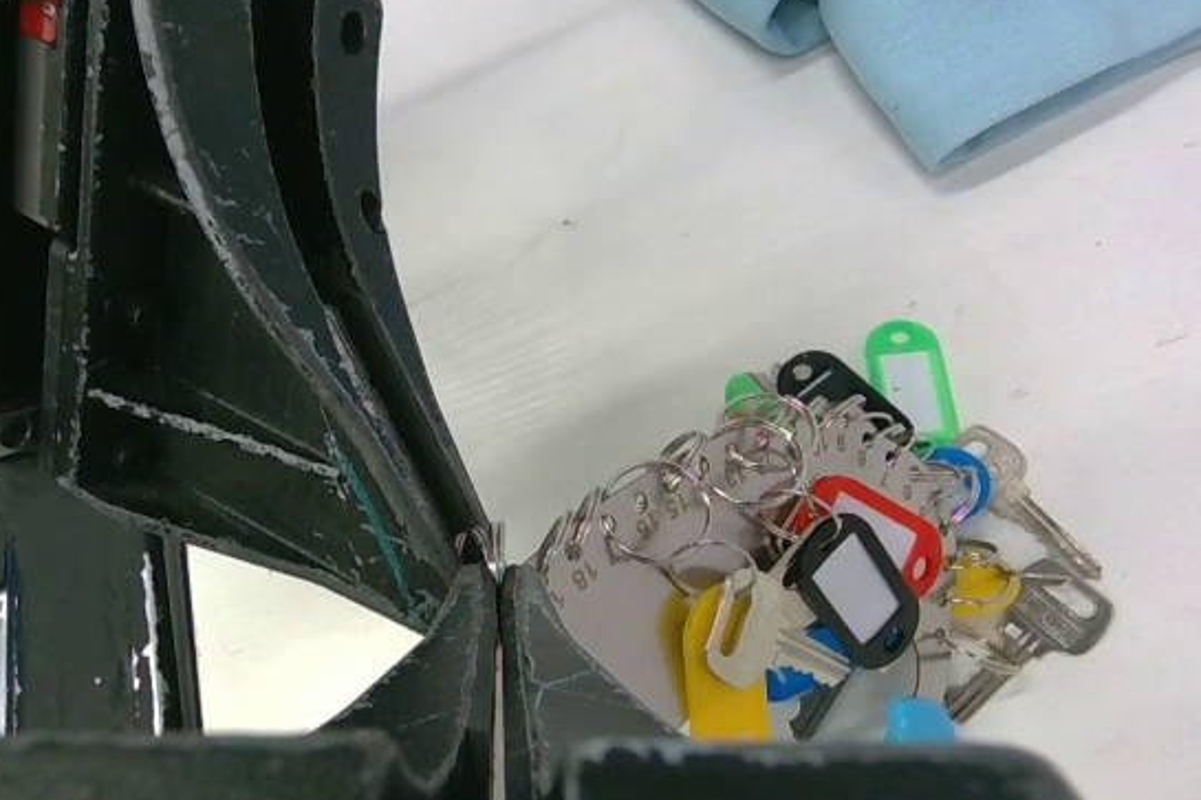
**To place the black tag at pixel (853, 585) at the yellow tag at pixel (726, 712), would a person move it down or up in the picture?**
down

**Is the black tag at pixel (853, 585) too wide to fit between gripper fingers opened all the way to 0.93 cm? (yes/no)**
yes

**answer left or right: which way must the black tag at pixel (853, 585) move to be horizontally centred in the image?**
left

